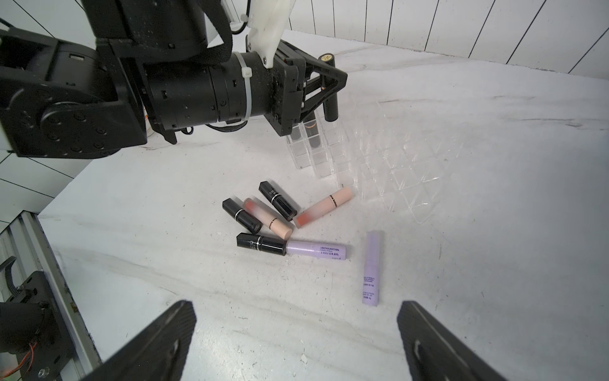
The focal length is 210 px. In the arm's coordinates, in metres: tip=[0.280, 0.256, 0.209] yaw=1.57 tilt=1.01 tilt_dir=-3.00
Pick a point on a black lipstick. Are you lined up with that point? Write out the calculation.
Black lipstick: pixel (330, 99)
Spot straight below the gripper: (332, 321)
Offset right in the image ≈ 0.024 m
Offset up in the image ≈ 0.198 m
Image right, in the arm's axes = (cos(yaw), sin(yaw)) = (cos(1.57), sin(1.57)) = (0.001, 1.000)
Image up, in the arm's axes = (-sin(yaw), cos(yaw)) = (-1.000, 0.001)
Move = offset right * image right + offset up * image up = 0.024 * (0.001, 1.000) + 0.198 * (-1.000, 0.001) = (-0.198, 0.024) m
Goal = tip + move = (0.280, 0.256) + (-0.198, 0.024) = (0.082, 0.280) m
Length of the move = sqrt((-0.198)^2 + 0.024^2) = 0.199 m
Lined up (within 0.02 m)? 0.199 >= 0.02, so no
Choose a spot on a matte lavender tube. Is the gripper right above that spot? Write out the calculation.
Matte lavender tube: pixel (372, 267)
Spot straight below the gripper: (332, 321)
Offset right in the image ≈ 0.053 m
Offset up in the image ≈ 0.053 m
Image right, in the arm's axes = (cos(yaw), sin(yaw)) = (cos(1.57), sin(1.57)) = (0.001, 1.000)
Image up, in the arm's axes = (-sin(yaw), cos(yaw)) = (-1.000, 0.001)
Move = offset right * image right + offset up * image up = 0.053 * (0.001, 1.000) + 0.053 * (-1.000, 0.001) = (-0.053, 0.053) m
Goal = tip + move = (0.280, 0.256) + (-0.053, 0.053) = (0.227, 0.309) m
Length of the move = sqrt((-0.053)^2 + 0.053^2) = 0.075 m
Lined up (within 0.02 m)? 0.075 >= 0.02, so no
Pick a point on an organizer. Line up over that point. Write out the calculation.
Organizer: pixel (404, 172)
Spot straight below the gripper: (332, 321)
Offset right in the image ≈ 0.121 m
Offset up in the image ≈ 0.180 m
Image right, in the arm's axes = (cos(yaw), sin(yaw)) = (cos(1.57), sin(1.57)) = (0.001, 1.000)
Image up, in the arm's axes = (-sin(yaw), cos(yaw)) = (-1.000, 0.001)
Move = offset right * image right + offset up * image up = 0.121 * (0.001, 1.000) + 0.180 * (-1.000, 0.001) = (-0.180, 0.121) m
Goal = tip + move = (0.280, 0.256) + (-0.180, 0.121) = (0.100, 0.377) m
Length of the move = sqrt((-0.180)^2 + 0.121^2) = 0.217 m
Lined up before moving (within 0.02 m)? 0.217 >= 0.02, so no
